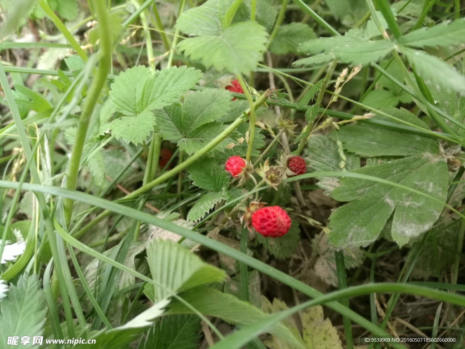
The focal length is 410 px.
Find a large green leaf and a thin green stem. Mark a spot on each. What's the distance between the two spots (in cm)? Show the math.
Large green leaf: at (387, 196), depth ≈ 17.1 cm
Thin green stem: at (317, 104), depth ≈ 17.1 cm
Gap in the image plane ≈ 4.8 cm
Depth gap = 17.1 − 17.1 = 0.0 cm
Straight-line distance = √(gap in the image plane² + depth gap²) = √(4.8² + 0.0²) = 4.8 cm
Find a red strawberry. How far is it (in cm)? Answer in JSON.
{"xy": [271, 221], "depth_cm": 14.9}
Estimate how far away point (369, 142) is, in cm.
18.6
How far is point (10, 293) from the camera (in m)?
0.160
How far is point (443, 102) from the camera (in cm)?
18.3
